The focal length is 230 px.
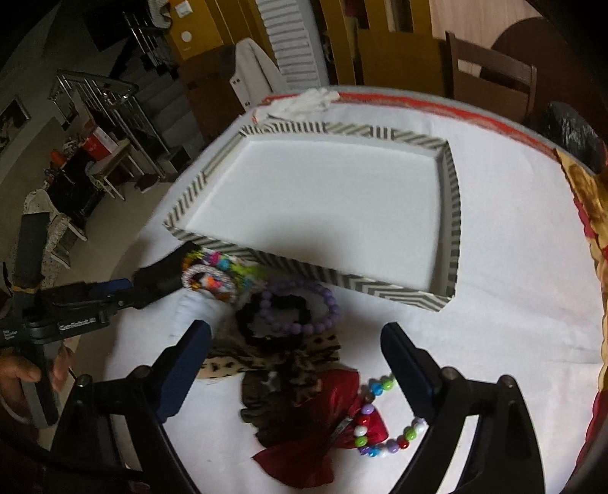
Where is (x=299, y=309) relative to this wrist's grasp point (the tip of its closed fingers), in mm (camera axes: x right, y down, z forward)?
(4, 7, 68)

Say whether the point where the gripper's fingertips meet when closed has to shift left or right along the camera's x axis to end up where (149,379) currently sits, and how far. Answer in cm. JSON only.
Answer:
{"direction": "left", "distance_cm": 5.3}

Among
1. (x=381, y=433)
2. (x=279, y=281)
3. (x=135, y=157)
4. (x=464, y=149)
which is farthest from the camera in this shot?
(x=135, y=157)

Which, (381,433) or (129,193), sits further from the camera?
(129,193)

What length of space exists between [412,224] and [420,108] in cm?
32.2

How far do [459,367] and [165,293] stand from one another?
316 millimetres

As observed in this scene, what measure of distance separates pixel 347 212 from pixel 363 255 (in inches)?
2.23

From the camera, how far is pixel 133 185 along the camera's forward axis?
214.3 cm

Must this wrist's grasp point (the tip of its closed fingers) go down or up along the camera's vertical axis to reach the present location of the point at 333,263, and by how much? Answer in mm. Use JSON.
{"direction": "up", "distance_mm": 33}

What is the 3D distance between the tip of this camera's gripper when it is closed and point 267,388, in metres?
0.078

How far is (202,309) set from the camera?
189mm

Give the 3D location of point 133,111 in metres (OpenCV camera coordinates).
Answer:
(-1.512, -1.401, 1.468)

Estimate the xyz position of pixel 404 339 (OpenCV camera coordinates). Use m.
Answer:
(0.047, 0.034, 0.088)

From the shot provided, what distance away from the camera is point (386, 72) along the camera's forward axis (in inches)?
25.09

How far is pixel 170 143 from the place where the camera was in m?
1.903

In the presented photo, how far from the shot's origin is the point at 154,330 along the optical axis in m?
0.235

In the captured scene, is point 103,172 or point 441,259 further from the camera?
point 103,172

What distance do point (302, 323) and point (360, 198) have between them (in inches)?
6.27

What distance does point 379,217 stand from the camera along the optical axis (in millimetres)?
237

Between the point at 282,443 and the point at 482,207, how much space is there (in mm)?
326

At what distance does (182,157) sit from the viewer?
1931 millimetres

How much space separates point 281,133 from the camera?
343mm

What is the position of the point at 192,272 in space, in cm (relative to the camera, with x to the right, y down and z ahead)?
(-10.7, 1.4, 23.0)

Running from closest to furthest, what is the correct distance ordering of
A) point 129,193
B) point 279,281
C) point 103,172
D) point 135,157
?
1. point 279,281
2. point 103,172
3. point 135,157
4. point 129,193

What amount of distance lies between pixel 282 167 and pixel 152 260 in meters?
0.234

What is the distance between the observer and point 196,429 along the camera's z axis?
0.168 m
